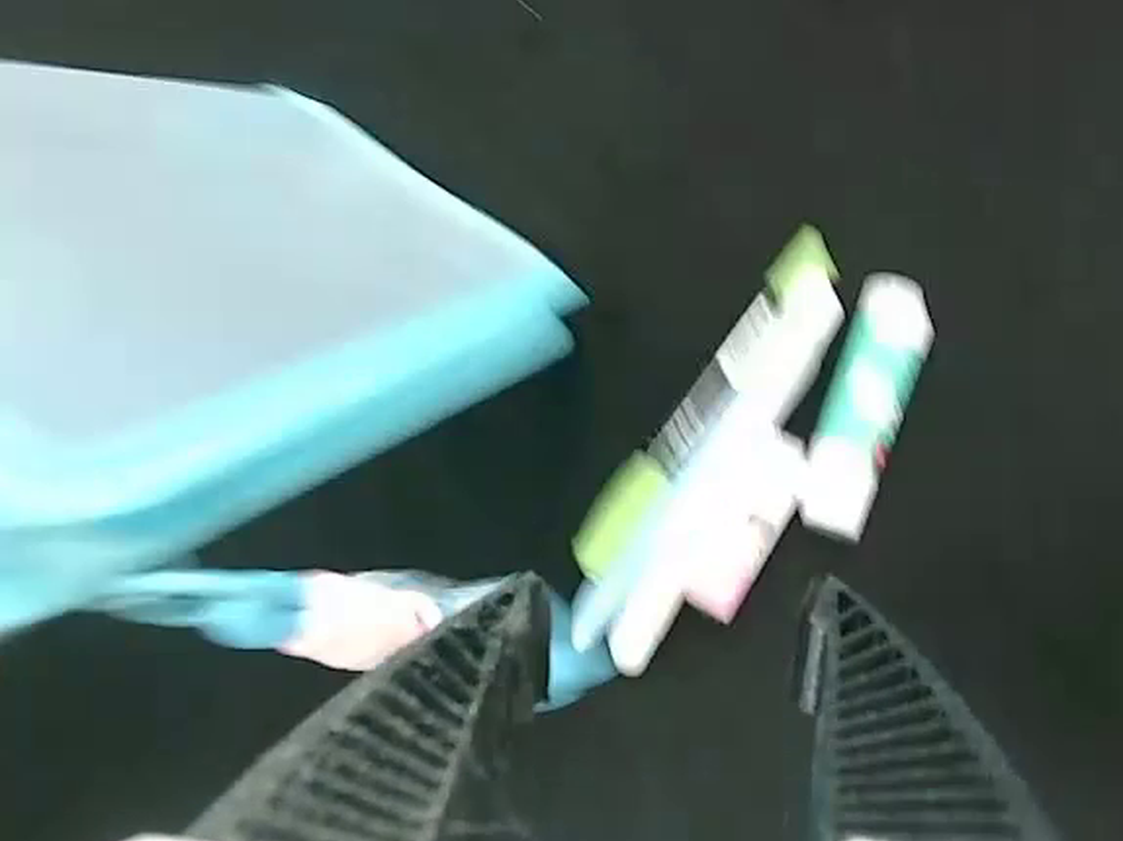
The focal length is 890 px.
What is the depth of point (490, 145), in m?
0.30
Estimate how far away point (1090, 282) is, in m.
0.32
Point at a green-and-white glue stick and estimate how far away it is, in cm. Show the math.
Position in the image: (889, 331)
Opposite edges: (821, 531), (909, 280)
Size in the image = sqrt((909 - 821)**2 + (531 - 280)**2) = 266 px
Real size ~ 9.3 cm
Distance from the camera = focal length * real size / size in the image = 890 * 9.3 / 266 = 31.1 cm
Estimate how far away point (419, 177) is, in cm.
29.9
